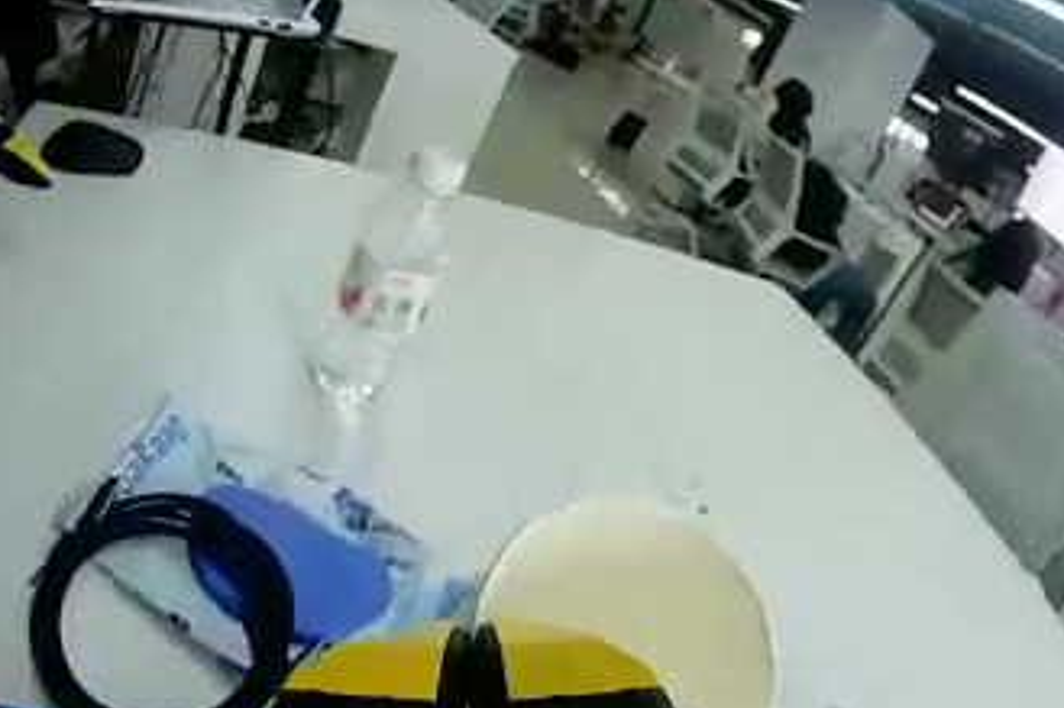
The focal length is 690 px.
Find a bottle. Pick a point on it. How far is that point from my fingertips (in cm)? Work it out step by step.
Where the fingertips would meet: at (525, 598), depth ≈ 12.8 cm
Bottle: at (392, 266), depth ≈ 40.5 cm
Forward = object depth - fingertip depth = 40.5 - 12.8 = 27.7 cm
Right of the fingertips ≈ -5.6 cm
Down from the fingertips ≈ -8.6 cm
Total distance = sqrt(forward^2 + right^2 + down^2) = sqrt(27.7^2 + (-5.6)^2 + (-8.6)^2) = 29.5 cm
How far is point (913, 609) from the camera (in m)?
0.513
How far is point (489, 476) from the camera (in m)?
0.461
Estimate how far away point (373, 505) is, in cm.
39.8
